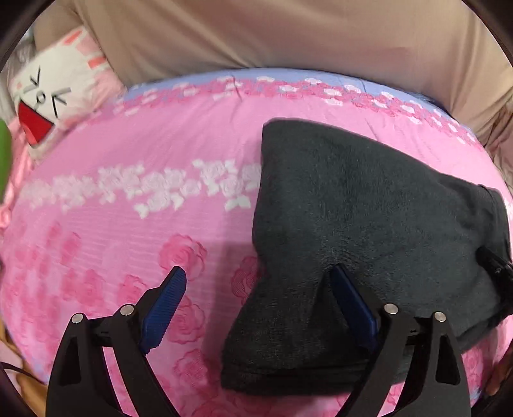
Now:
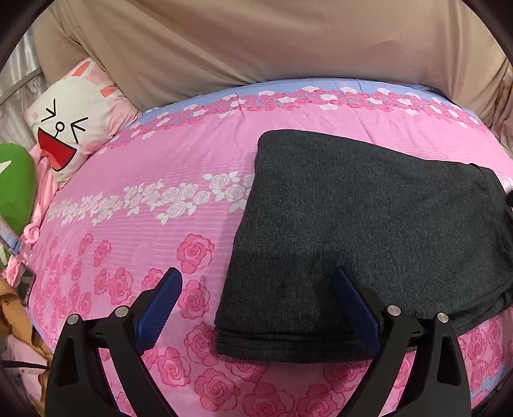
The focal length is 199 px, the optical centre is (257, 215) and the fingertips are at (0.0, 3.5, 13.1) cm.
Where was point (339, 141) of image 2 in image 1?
[356, 138]
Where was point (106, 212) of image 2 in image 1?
[78, 198]
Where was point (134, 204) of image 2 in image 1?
[109, 190]
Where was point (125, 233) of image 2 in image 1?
[97, 226]
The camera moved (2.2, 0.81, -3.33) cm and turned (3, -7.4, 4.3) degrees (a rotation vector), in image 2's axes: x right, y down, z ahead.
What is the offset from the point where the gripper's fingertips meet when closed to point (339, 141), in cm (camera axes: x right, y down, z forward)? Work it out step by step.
Match in image 1: (356, 138)
Lens distortion: too large to triangulate
Estimated depth ~ 18.0 cm
Right of the camera ~ 8.4 cm
Down from the camera ~ -7.5 cm
Offset = (right, down, depth) - fingertips = (8.4, -7.5, 18.0) - (0.0, 3.5, 13.1) = (8.4, -11.0, 4.9) cm
Would the fingertips close on that exact spot? no
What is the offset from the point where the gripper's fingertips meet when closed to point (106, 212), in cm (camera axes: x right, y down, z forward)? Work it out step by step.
Match in image 1: (78, 198)
Lens distortion: too large to triangulate
Estimated depth ~ 23.6 cm
Right of the camera ~ -22.7 cm
Down from the camera ~ -0.4 cm
Offset = (right, down, depth) - fingertips = (-22.7, -0.4, 23.6) - (0.0, 3.5, 13.1) = (-22.7, -3.9, 10.5) cm
Would the fingertips close on that exact spot? no
